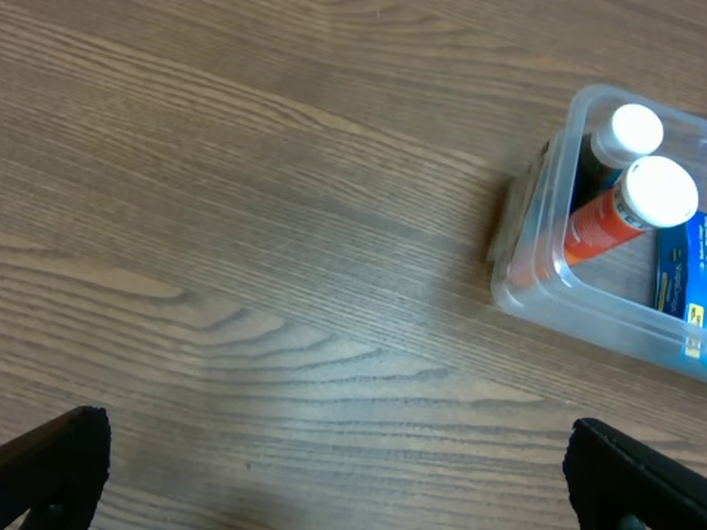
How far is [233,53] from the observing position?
0.361 metres

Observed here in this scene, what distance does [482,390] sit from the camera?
0.324 meters

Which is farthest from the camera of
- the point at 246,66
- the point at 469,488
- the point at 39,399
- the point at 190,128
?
the point at 246,66

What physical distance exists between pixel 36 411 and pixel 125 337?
6.4 cm

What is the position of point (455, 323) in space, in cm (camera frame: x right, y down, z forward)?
(7.1, 4.0, 33.4)

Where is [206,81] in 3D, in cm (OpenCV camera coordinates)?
(-10.9, -13.6, 35.1)

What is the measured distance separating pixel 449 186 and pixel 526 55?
5.86 inches

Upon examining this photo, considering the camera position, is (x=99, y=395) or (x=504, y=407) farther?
(x=504, y=407)

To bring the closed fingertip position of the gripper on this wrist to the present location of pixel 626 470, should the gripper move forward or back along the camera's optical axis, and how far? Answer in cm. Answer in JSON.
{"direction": "back", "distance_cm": 1.7}

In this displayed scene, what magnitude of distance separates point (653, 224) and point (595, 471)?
0.171 meters

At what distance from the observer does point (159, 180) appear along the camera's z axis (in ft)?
1.064

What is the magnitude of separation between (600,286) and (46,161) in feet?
1.325

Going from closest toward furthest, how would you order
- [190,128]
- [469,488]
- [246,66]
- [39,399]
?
1. [39,399]
2. [469,488]
3. [190,128]
4. [246,66]

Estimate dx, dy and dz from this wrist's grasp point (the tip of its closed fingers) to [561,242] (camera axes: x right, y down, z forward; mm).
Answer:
(113, -46, 159)

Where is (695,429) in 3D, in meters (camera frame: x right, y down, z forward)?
(0.243, 0.117, 0.345)

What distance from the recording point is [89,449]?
0.087m

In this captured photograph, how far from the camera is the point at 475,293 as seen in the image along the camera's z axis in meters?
0.343

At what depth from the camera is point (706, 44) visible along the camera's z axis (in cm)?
45.1

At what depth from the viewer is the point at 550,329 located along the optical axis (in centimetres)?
34.4

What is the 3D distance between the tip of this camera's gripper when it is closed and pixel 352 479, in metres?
0.223

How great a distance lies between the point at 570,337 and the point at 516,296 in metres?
0.072

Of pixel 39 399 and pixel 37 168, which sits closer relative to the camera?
pixel 39 399

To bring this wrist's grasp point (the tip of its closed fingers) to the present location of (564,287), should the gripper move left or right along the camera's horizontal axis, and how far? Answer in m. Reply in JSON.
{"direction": "right", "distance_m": 0.114}

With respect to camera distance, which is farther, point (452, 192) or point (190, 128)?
point (452, 192)

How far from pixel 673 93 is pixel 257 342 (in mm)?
417

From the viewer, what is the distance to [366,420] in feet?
1.003

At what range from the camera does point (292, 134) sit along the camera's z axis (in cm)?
35.1
